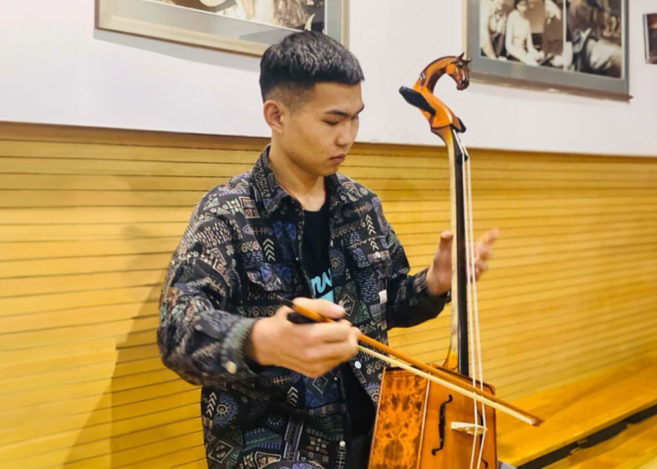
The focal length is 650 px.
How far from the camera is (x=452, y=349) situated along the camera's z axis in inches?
51.2

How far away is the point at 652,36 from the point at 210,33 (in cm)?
210

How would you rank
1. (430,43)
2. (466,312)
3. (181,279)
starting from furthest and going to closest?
(430,43) → (466,312) → (181,279)

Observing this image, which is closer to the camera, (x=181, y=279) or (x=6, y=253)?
(x=181, y=279)

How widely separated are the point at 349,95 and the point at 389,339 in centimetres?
96

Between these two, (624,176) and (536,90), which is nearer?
(536,90)

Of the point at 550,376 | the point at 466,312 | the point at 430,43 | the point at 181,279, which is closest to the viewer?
the point at 181,279

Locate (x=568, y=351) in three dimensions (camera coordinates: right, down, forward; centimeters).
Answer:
(98, 48, 268)

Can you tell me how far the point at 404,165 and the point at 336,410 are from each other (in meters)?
1.00

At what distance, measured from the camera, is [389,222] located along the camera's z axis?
6.63 ft

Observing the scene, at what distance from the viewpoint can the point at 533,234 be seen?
98.3 inches

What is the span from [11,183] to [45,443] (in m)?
0.55

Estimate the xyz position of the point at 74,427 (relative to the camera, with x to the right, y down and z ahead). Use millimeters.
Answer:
(-557, 423, 1433)

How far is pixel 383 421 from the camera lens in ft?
3.86

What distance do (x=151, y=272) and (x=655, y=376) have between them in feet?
7.36

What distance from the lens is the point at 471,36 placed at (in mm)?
2146

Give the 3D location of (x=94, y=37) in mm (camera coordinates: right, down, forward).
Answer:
(-496, -418, 1388)

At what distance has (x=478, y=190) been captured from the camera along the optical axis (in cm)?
229

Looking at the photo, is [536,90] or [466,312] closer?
[466,312]

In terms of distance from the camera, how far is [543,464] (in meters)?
2.04

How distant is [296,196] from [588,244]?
1797mm

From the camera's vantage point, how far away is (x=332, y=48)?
4.16 ft

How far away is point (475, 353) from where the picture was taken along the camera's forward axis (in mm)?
2262
